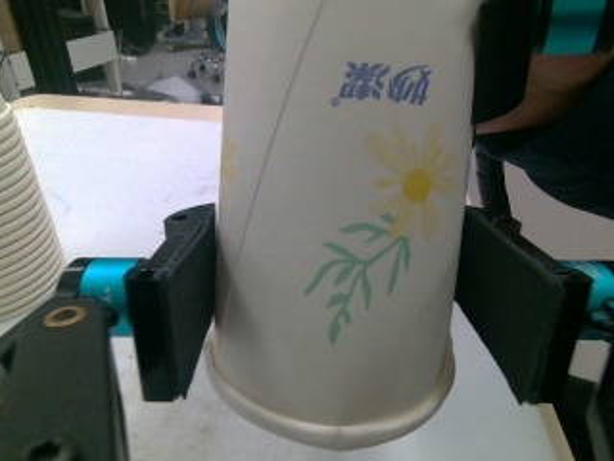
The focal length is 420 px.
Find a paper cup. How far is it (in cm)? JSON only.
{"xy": [348, 106], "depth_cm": 7.3}
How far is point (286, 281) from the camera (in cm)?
8.2
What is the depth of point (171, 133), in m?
0.461
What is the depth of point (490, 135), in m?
0.223
